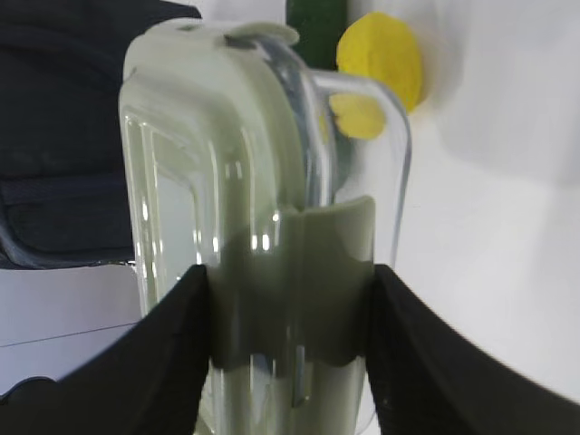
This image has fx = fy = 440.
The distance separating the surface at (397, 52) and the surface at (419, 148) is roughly 5.8 cm.
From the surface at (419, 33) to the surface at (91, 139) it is 23.9 cm.
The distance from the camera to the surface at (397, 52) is 25.0 cm.
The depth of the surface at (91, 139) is 33.2 cm.
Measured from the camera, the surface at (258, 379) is 10.0 cm away.
